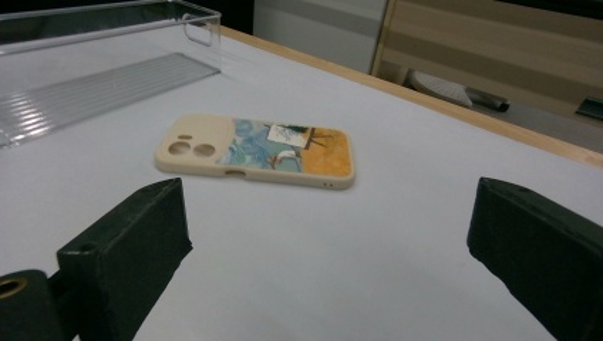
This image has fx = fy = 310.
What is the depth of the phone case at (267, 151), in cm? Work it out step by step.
Physical span ≈ 16.4 cm
Opposite edges: (162, 140), (352, 160)
Apparent span = √((352 − 162)² + (160 − 140)²) = 191 px
Depth = focal length × physical span ÷ apparent span = 310 × 16.4 ÷ 191 = 26.6 cm
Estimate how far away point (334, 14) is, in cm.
145.7
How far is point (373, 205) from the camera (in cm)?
24.5
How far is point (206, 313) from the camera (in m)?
0.167
